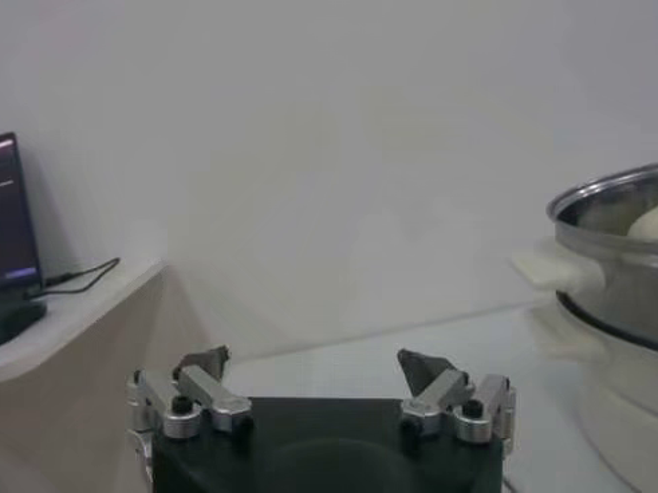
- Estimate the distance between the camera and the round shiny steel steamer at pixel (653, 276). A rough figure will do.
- It's roughly 288 mm from the lens.
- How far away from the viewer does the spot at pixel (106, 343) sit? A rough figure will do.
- 758 mm or so.
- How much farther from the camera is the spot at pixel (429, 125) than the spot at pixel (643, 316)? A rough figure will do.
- Roughly 362 mm.
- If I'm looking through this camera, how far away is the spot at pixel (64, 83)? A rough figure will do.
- Close to 665 mm.
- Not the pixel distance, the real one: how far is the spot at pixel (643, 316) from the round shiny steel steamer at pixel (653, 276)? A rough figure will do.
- The distance is about 31 mm.
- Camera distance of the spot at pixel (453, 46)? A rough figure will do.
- About 639 mm.
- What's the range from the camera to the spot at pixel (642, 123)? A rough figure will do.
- 655 mm.
